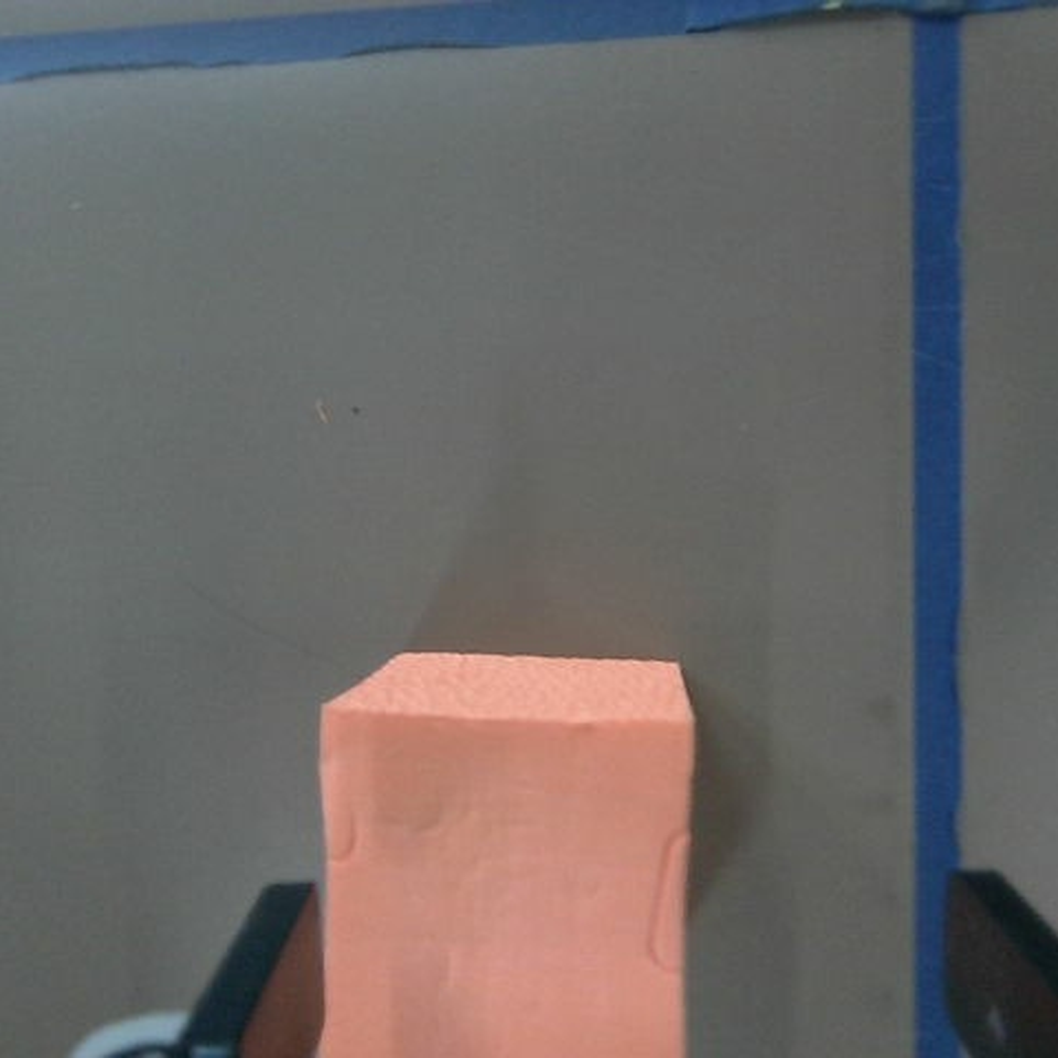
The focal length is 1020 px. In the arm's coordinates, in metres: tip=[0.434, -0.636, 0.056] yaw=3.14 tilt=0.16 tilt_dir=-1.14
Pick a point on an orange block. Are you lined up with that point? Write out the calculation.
Orange block: pixel (508, 794)
Spot straight below the gripper: (625, 900)
Offset right in the image ≈ -0.017 m
Offset up in the image ≈ 0.018 m
Image right, in the arm's axes = (cos(yaw), sin(yaw)) = (cos(3.14), sin(3.14)) = (-1.000, 0.002)
Image up, in the arm's axes = (-sin(yaw), cos(yaw)) = (-0.002, -1.000)
Move = offset right · image right + offset up · image up = -0.017 · (-1.000, 0.002) + 0.018 · (-0.002, -1.000) = (0.017, -0.018) m
New position = tip + move = (0.434, -0.636) + (0.017, -0.018) = (0.451, -0.654) m
Distance to move = √(0.017² + (-0.018)²) = 0.025 m
Lined up (within 0.02 m)? 0.025 ≥ 0.02, so no
